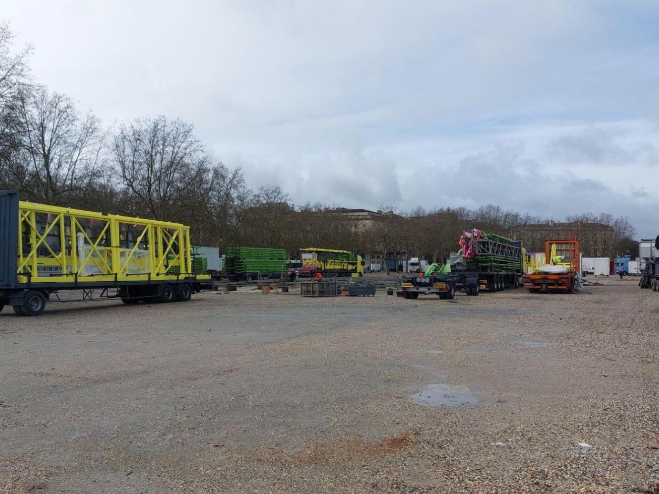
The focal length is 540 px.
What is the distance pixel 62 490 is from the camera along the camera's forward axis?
388 cm

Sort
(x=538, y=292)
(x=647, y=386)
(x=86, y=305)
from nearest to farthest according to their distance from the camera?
(x=647, y=386) → (x=86, y=305) → (x=538, y=292)

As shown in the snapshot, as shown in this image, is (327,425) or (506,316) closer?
(327,425)

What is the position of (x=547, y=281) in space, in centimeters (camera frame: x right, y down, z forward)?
(1164, 185, 2880)

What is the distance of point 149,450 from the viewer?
4.68 m

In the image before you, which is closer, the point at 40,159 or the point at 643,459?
the point at 643,459

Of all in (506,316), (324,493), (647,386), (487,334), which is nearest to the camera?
(324,493)

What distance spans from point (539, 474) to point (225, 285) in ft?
97.4

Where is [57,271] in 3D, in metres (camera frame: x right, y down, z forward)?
(-9.07, 0.82, 17.93)

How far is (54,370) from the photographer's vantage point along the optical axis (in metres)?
8.26

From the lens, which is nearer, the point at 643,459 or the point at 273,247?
the point at 643,459

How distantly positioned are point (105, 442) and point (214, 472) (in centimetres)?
134

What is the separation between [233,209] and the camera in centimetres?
6068

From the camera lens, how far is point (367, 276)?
196 ft

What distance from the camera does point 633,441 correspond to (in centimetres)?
475

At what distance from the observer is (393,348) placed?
10137 millimetres

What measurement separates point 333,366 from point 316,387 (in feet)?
4.82

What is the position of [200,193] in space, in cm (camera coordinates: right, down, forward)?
(-1217, -507, 5088)

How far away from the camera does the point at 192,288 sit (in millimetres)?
25364

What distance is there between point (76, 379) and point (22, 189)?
31.9 metres

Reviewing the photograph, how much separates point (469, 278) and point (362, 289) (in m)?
5.56

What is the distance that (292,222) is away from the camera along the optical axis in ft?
246

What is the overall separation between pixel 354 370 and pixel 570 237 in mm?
29682
